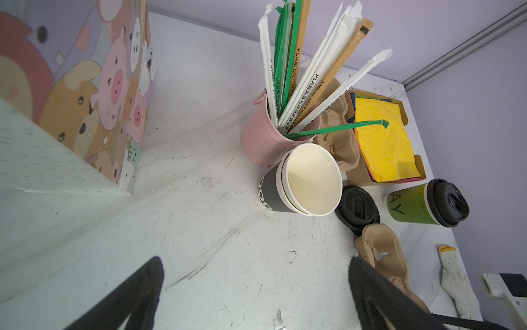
If the green paper cup at (432, 203) slid sideways at a constant speed, which way, left or right, would get it out of the photo later? left
Is the green paper cup at (432, 203) inside a full-height crop that spans from the image's right edge to the gripper? yes
